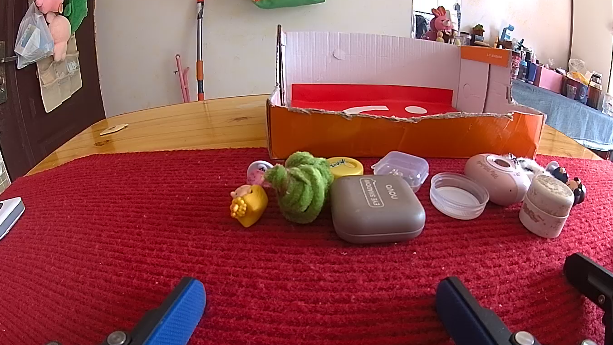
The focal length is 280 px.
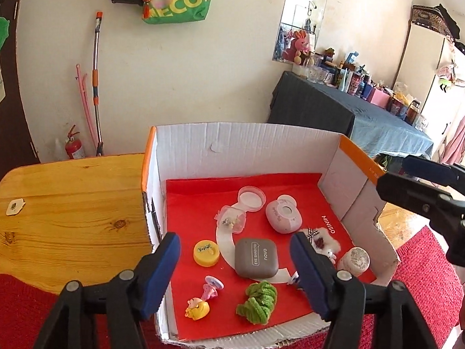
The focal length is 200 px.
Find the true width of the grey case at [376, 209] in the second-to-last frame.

Maybe 1.8 inches.

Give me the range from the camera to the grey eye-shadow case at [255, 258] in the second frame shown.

The camera is 8.5 inches from the grey eye-shadow case at [255, 258] in the second frame shown.

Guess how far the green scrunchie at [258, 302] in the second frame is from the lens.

Roughly 6.6 inches from the viewpoint.

